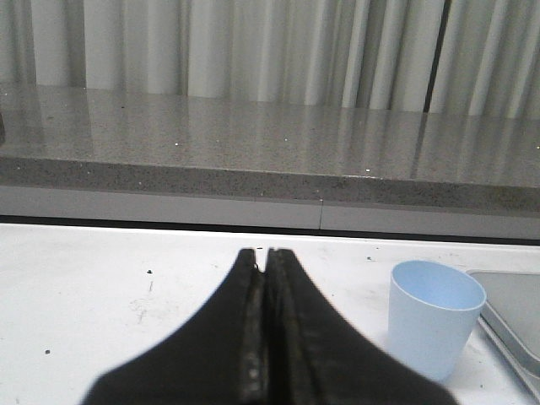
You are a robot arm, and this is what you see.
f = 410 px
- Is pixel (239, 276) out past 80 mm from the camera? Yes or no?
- Yes.
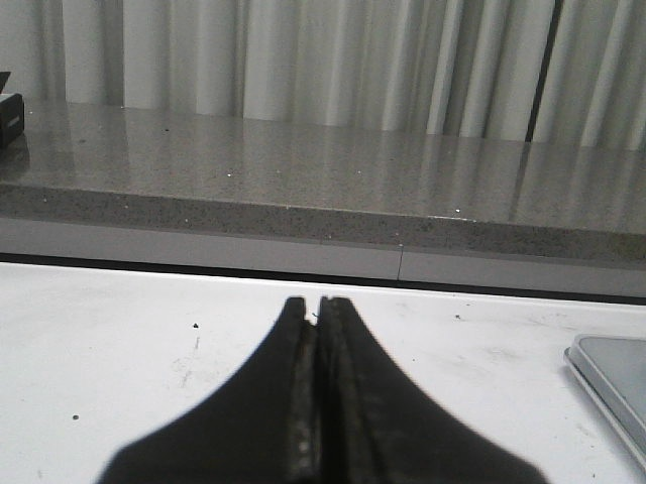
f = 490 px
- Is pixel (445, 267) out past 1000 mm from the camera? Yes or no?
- No.
